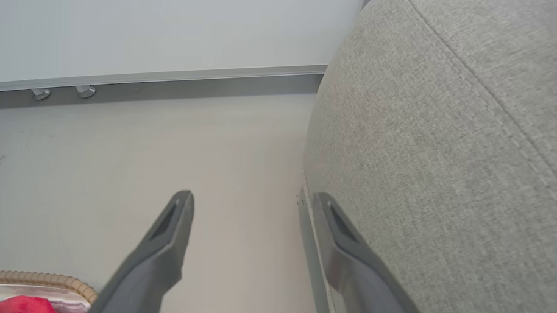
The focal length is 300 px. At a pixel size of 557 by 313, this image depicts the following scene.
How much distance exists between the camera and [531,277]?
0.113 m

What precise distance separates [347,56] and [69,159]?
0.508 m

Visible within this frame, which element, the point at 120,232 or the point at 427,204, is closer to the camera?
the point at 427,204

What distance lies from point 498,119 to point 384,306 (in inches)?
4.59

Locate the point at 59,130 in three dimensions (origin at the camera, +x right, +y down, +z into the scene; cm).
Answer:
(-43.4, -5.4, 54.5)

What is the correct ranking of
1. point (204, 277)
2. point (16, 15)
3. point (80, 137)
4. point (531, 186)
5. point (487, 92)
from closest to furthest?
point (531, 186), point (487, 92), point (204, 277), point (16, 15), point (80, 137)

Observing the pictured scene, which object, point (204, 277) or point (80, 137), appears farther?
point (80, 137)

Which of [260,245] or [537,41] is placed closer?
[537,41]

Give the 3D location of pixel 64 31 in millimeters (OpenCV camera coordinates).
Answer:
(-356, -211, 465)

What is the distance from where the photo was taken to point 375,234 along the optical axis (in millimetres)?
184

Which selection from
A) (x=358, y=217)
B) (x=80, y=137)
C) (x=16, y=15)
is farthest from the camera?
(x=80, y=137)

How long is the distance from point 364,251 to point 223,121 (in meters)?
0.528

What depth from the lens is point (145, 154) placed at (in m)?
0.521

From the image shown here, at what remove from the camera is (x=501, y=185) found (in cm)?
13.1

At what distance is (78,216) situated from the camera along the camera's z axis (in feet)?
1.419

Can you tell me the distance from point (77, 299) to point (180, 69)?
0.430 meters

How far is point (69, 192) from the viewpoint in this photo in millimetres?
459

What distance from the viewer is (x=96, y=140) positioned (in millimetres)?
535

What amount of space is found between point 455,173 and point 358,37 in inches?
5.62

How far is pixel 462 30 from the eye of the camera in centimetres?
17.9

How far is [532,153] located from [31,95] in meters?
0.824

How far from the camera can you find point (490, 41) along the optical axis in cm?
16.7

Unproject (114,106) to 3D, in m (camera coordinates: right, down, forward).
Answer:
(-0.345, -0.107, 0.597)
